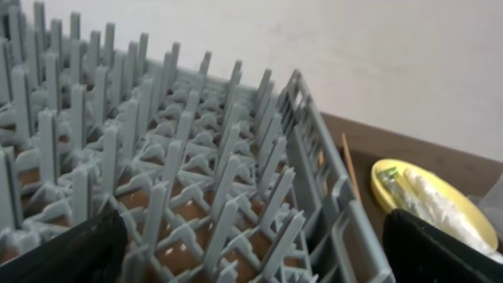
* **side offset from the gripper to the grey dish rack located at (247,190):** Left 0.4cm.
* **the grey dish rack distance along gripper axis:** 20.2cm.
